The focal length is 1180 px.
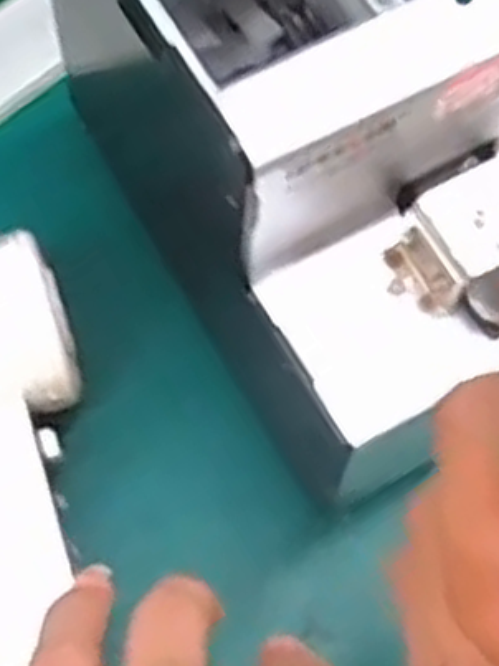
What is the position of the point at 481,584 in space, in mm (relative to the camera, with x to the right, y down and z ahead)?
(36, 39, 191)

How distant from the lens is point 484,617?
191mm

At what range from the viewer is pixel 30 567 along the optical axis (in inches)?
13.78

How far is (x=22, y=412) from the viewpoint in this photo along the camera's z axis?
1.178 feet

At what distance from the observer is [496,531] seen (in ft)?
0.626

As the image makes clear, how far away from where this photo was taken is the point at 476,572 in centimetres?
19.1

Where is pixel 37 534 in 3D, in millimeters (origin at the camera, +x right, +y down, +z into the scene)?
(-63, 59, 353)

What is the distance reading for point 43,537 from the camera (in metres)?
0.353

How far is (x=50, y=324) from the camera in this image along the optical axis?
1.176ft

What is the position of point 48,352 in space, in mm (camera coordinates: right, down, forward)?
(-62, 6, 360)

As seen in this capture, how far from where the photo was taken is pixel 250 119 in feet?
1.065

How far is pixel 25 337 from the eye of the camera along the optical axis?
1.178 feet
